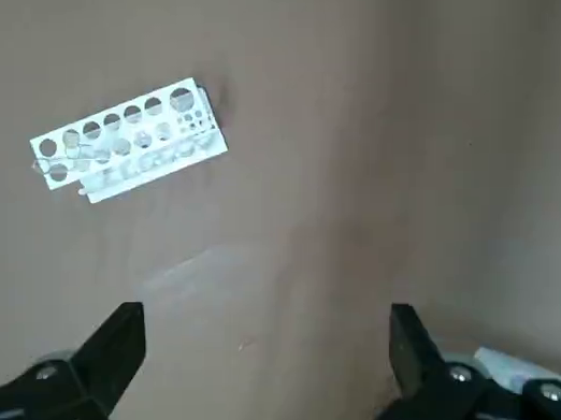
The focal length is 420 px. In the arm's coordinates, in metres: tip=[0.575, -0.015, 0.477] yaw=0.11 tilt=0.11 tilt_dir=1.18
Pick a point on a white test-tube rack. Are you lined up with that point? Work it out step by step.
White test-tube rack: at (124, 139)
Where the gripper would land: (275, 198)
Offset right in the picture ≈ -0.190 m
Offset up in the picture ≈ 0.085 m
Picture right, in the arm's axes = (cos(yaw), sin(yaw)) = (cos(0.11), sin(0.11)) = (0.994, 0.110)
Picture up, in the arm's axes = (-sin(yaw), cos(yaw)) = (-0.110, 0.994)
Move = offset right * picture right + offset up * picture up = -0.190 * (0.994, 0.110) + 0.085 * (-0.110, 0.994) = (-0.198, 0.064) m
Goal = tip + move = (0.575, -0.015) + (-0.198, 0.064) = (0.377, 0.049) m
Distance to move = sqrt((-0.198)^2 + 0.064^2) = 0.208 m
Lined up (within 0.02 m)? 0.208 >= 0.02, so no
